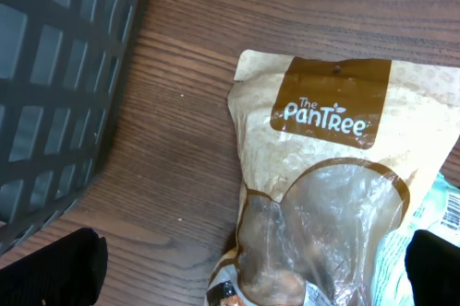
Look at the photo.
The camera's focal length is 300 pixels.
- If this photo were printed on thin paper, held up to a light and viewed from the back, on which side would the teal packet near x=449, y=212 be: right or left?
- Left
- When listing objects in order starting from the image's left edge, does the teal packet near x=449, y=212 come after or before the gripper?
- After
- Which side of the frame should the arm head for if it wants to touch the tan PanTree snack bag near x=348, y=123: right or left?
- Right
